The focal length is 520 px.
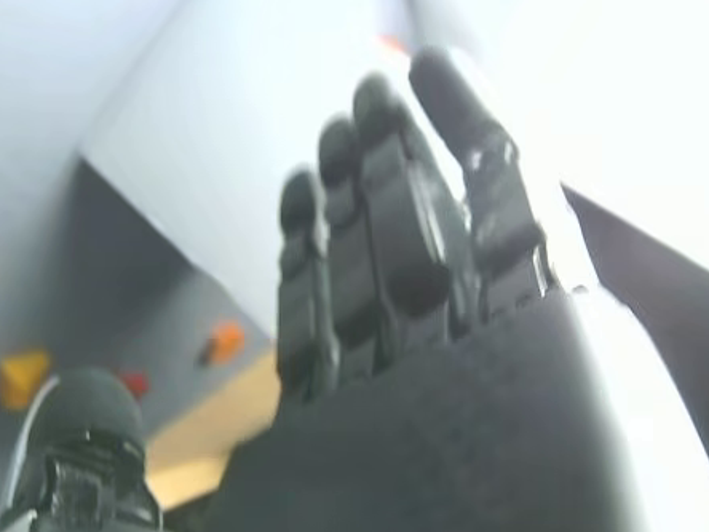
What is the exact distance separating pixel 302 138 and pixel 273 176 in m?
0.02

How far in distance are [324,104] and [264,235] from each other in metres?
0.07

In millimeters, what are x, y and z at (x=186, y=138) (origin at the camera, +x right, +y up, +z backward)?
(-91, 69, -282)

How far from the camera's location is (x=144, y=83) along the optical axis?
0.30m

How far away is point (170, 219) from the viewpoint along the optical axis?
27.4cm

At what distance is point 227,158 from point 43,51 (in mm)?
102

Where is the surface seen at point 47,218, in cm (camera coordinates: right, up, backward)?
(-18.7, 2.9, -31.4)

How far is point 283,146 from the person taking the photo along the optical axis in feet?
0.87

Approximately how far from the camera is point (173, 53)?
296 millimetres

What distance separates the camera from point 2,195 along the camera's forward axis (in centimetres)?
28.2

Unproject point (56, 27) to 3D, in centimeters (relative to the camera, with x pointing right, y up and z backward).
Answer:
(-14.5, 11.6, -25.3)

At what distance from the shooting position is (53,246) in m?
0.33

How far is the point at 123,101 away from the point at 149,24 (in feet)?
0.14

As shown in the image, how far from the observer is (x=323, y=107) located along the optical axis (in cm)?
26.5

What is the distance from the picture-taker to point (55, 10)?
0.25m

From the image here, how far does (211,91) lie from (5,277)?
0.573 feet

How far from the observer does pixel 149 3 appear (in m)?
0.28

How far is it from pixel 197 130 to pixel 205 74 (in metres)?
0.03
